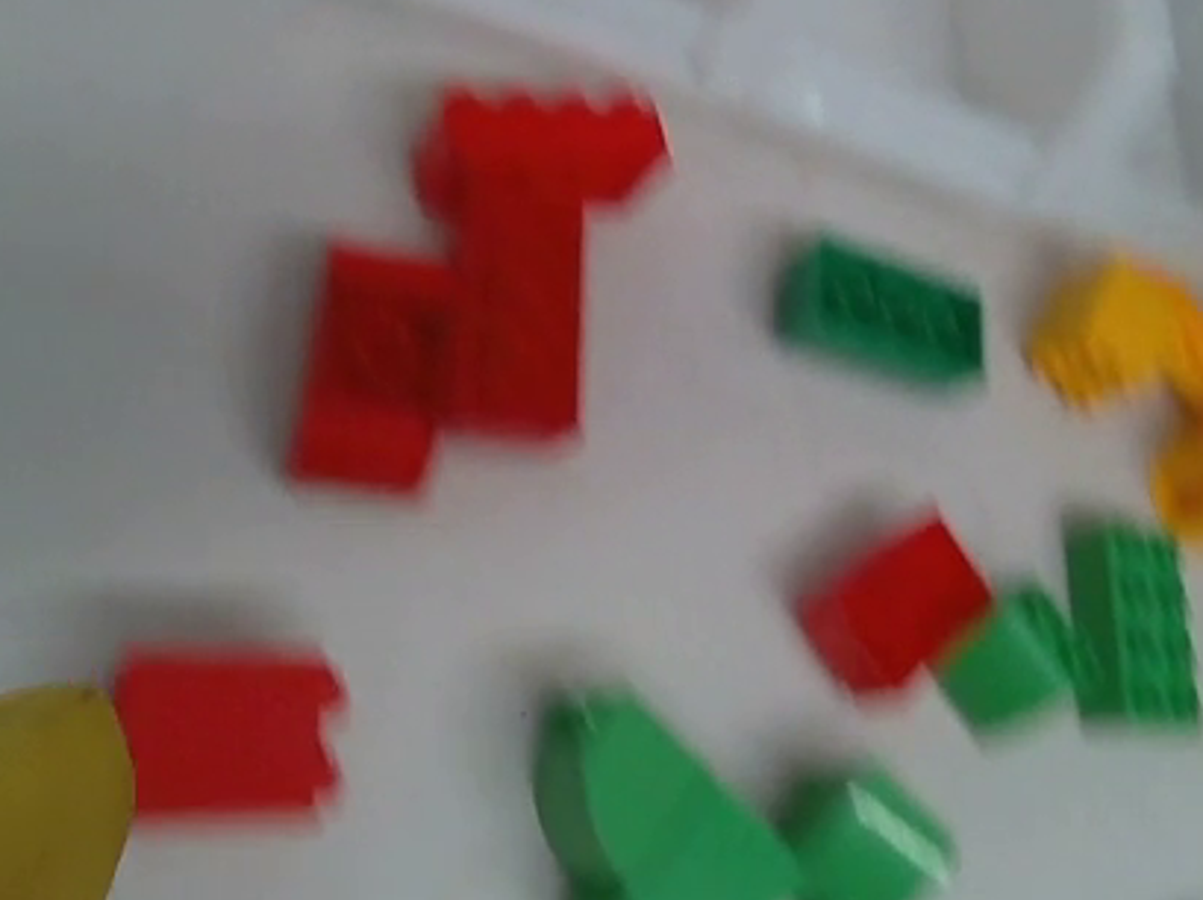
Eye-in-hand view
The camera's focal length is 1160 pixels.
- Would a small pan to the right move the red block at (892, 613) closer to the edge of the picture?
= no
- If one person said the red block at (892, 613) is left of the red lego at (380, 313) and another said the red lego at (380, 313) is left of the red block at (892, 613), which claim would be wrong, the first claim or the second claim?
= the first claim
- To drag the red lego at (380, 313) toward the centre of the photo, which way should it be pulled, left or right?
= right
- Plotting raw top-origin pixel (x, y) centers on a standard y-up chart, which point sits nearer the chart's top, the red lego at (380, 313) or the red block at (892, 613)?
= the red block
